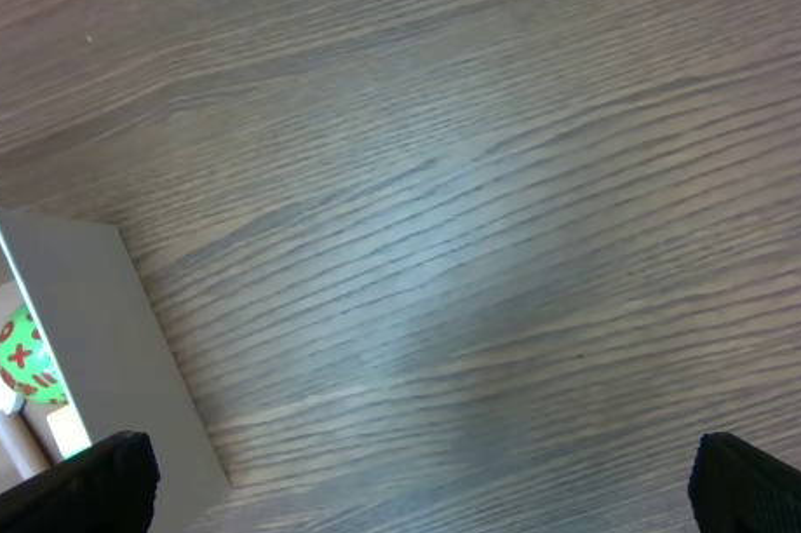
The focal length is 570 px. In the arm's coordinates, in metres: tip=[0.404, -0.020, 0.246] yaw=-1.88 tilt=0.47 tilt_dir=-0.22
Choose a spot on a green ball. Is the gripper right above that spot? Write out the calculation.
Green ball: pixel (26, 366)
Where the gripper would land: (435, 332)
Offset right in the image ≈ -0.216 m
Offset up in the image ≈ -0.017 m
Image right, in the arm's axes = (cos(yaw), sin(yaw)) = (cos(-1.88), sin(-1.88)) = (-0.304, -0.953)
Image up, in the arm's axes = (-sin(yaw), cos(yaw)) = (0.953, -0.304)
Move = offset right × image right + offset up × image up = -0.216 × (-0.304, -0.953) + (-0.017) × (0.953, -0.304) = (0.049, 0.211) m
New position = tip + move = (0.404, -0.020) + (0.049, 0.211) = (0.453, 0.191) m
Length of the move = √(0.049² + 0.211²) = 0.217 m
Lined up (within 0.02 m)? 0.217 ≥ 0.02, so no
